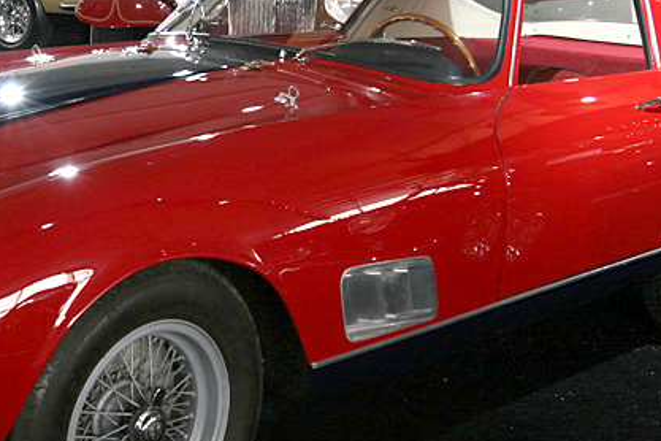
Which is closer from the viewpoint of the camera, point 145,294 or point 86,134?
point 145,294

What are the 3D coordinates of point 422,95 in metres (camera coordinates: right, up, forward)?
(0.22, 0.31, 2.69)

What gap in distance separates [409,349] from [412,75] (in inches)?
28.1

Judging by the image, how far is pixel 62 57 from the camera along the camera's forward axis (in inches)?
123

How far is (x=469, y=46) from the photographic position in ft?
9.41

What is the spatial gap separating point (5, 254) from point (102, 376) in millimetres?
357

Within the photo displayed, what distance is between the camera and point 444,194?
8.17 feet

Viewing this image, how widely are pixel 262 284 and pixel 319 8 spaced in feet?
4.48

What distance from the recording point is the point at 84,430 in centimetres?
204

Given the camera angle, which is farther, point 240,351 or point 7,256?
point 240,351

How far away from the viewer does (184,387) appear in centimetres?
219

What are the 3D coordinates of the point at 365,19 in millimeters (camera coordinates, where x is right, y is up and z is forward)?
(97, 579, 3136)

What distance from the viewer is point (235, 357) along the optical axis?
2190 mm

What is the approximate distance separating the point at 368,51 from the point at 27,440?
1490mm

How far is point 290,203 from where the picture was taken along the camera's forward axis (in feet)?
7.22

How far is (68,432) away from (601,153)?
5.39 ft

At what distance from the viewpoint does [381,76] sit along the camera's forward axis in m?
2.79

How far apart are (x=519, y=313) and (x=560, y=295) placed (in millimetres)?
176

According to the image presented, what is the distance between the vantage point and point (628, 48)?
11.0 ft

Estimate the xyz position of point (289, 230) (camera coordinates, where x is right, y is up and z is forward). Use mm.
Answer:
(-85, -20, 2184)

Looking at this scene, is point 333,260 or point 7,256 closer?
point 7,256
